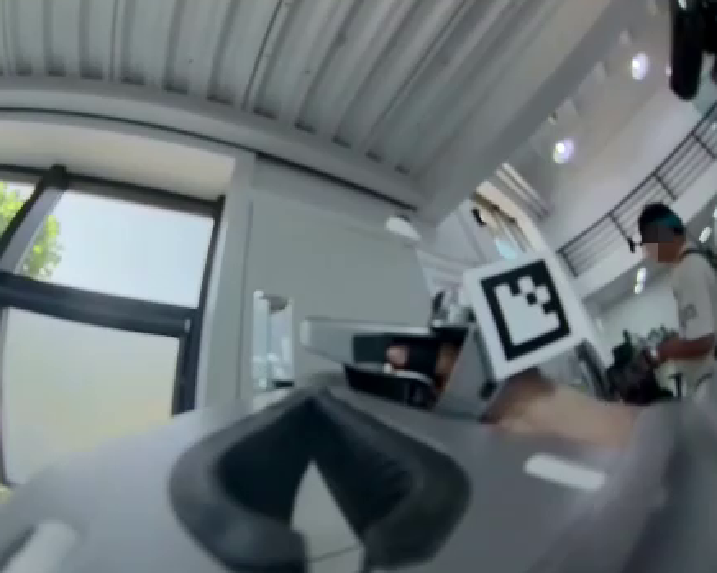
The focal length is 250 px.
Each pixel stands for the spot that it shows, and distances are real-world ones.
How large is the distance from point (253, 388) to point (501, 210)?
21.198 feet

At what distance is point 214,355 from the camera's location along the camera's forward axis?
0.201 m

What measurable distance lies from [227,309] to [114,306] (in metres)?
0.836

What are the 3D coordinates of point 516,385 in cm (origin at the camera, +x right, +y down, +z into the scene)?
(9.7, 6.0, 14.0)

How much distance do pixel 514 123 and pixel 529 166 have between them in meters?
5.284

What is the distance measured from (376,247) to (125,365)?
2.929 feet

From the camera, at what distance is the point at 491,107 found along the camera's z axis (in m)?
1.202

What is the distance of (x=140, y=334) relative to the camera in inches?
26.22

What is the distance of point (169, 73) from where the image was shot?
717 millimetres

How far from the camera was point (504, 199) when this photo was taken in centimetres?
508.8

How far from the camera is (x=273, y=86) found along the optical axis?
0.957m

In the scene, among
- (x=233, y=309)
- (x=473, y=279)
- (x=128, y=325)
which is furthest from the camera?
(x=128, y=325)

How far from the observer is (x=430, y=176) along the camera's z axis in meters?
1.607

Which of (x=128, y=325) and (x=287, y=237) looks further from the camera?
(x=128, y=325)

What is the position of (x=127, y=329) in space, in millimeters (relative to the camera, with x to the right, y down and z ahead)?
(-811, 172, 644)

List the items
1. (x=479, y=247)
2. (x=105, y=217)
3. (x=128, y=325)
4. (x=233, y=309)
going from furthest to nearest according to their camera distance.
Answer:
(x=479, y=247), (x=105, y=217), (x=128, y=325), (x=233, y=309)

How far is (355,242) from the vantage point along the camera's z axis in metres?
0.397

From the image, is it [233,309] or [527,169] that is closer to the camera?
[233,309]

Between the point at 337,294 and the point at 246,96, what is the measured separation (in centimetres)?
126.2

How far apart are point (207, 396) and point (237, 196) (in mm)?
265

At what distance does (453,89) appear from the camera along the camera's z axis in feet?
3.834

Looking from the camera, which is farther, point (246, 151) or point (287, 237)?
point (246, 151)

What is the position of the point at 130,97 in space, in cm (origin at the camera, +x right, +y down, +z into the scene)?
(-97.6, -85.1, 62.4)
